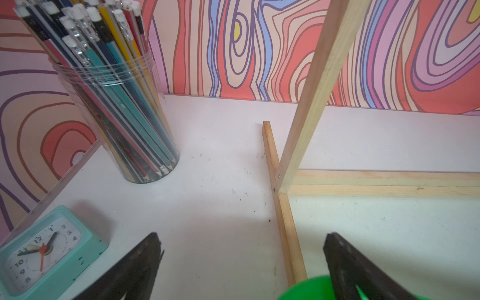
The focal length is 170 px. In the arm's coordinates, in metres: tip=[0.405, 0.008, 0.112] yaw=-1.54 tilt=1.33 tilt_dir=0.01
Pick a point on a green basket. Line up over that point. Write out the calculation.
Green basket: at (315, 289)
Spot straight below the gripper: (233, 287)
Gap right in the image ~ 0.040 m
Gap up in the image ~ -0.018 m
Image right, in the arm's axes = (cos(yaw), sin(yaw)) = (cos(-1.54), sin(-1.54)) = (0.031, -1.000)
Image up, in the arm's axes = (-sin(yaw), cos(yaw)) = (1.000, 0.031)
Move = gap right * image right + gap up * image up = 0.040 * (0.031, -1.000) + (-0.018) * (1.000, 0.031) = (-0.017, -0.041) m
New position = tip + move = (0.405, 0.008) + (-0.017, -0.041) = (0.388, -0.033) m
Length of the move = sqrt((-0.017)**2 + (-0.041)**2) = 0.044 m
Lined up before moving (within 0.02 m)? 0.044 >= 0.02, so no
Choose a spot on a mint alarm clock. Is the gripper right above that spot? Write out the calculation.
Mint alarm clock: at (44, 259)
Spot straight below the gripper: (233, 287)
Gap right in the image ~ -0.169 m
Gap up in the image ~ 0.011 m
Image right, in the arm's axes = (cos(yaw), sin(yaw)) = (cos(-1.54), sin(-1.54)) = (0.031, -1.000)
Image up, in the arm's axes = (-sin(yaw), cos(yaw)) = (1.000, 0.031)
Move = gap right * image right + gap up * image up = -0.169 * (0.031, -1.000) + 0.011 * (1.000, 0.031) = (0.006, 0.169) m
New position = tip + move = (0.405, 0.008) + (0.006, 0.169) = (0.411, 0.177) m
Length of the move = sqrt(0.006**2 + 0.169**2) = 0.169 m
Lined up (within 0.02 m)? 0.169 >= 0.02, so no
